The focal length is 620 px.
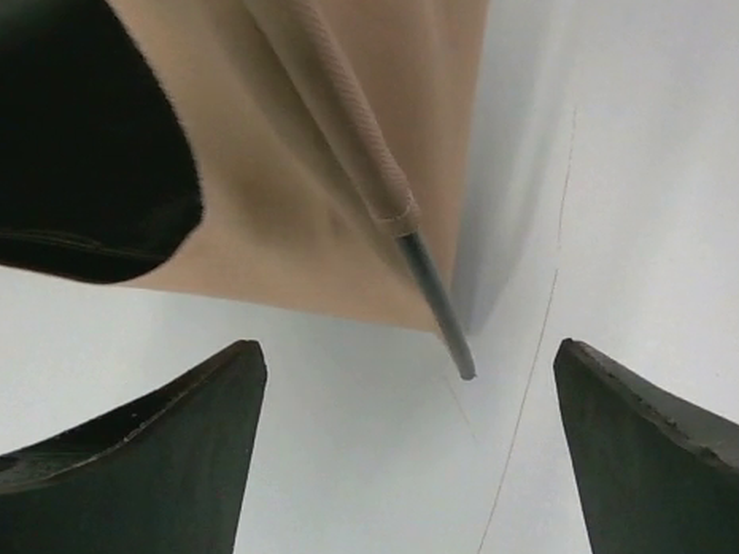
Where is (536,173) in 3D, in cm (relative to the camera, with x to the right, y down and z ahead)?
(7.3, -4.5, 26.8)

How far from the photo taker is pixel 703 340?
25.1 centimetres

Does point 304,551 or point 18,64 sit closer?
point 304,551

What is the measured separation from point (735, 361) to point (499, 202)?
4.70 inches

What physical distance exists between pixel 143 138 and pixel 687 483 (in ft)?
0.914

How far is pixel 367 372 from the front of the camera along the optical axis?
0.271 m

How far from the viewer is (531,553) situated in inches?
10.00

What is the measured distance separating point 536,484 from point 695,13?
21.7cm

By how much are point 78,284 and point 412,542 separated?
19.1cm

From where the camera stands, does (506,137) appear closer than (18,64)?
Yes

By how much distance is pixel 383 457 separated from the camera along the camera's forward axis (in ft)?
0.876

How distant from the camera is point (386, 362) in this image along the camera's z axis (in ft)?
0.887

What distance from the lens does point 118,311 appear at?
0.957 ft

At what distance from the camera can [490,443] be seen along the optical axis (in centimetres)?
26.1

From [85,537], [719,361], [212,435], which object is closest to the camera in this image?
[85,537]

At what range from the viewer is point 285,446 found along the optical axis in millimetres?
274

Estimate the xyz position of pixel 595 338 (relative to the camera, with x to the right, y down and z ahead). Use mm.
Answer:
(96, 26, 258)

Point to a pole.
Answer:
(447, 330)
